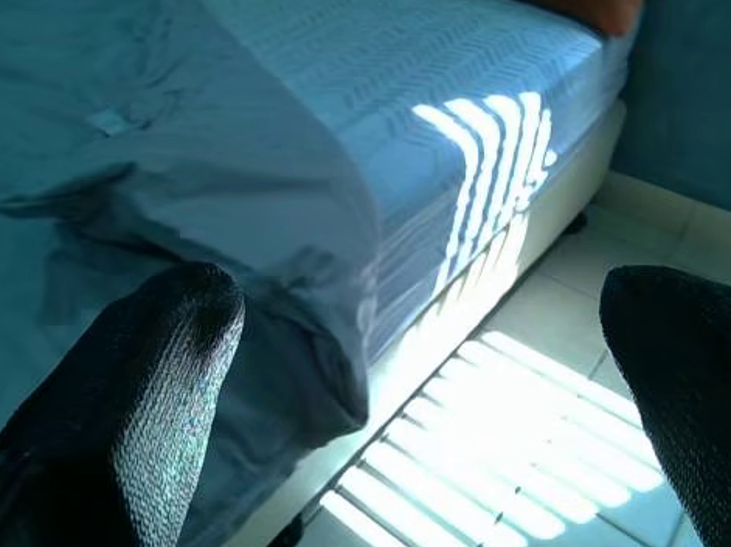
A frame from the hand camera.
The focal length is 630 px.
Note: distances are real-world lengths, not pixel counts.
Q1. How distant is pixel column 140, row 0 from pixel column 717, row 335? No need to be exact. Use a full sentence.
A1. Taking depth into account, pixel column 717, row 335 and pixel column 140, row 0 are 100 cm apart.

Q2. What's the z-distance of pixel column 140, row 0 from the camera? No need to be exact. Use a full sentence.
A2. The depth of pixel column 140, row 0 is 91 cm.

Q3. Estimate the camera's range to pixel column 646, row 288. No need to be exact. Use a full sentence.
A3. The camera sees pixel column 646, row 288 at a depth of 9 cm.

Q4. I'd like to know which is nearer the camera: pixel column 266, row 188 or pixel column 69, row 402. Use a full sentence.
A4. The nearer to the camera, of pixel column 266, row 188 and pixel column 69, row 402, is pixel column 69, row 402.

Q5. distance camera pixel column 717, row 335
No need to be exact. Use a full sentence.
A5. In this image, the depth of pixel column 717, row 335 is roughly 7 cm.

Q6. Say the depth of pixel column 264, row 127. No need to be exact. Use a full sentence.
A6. The z-distance from the camera to pixel column 264, row 127 is 61 cm.

